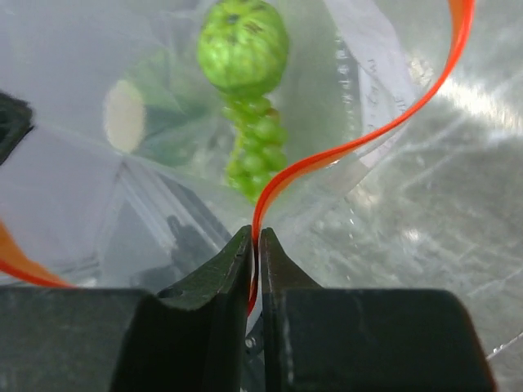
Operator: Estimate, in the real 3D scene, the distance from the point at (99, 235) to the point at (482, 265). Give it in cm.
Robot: 63.5 centimeters
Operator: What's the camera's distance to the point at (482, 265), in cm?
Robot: 26.1 centimeters
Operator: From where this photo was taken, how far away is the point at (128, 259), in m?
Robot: 0.588 meters
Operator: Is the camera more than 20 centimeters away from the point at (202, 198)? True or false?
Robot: True
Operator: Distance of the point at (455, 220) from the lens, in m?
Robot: 0.270 meters
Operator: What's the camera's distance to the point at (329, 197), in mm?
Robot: 340 millimeters
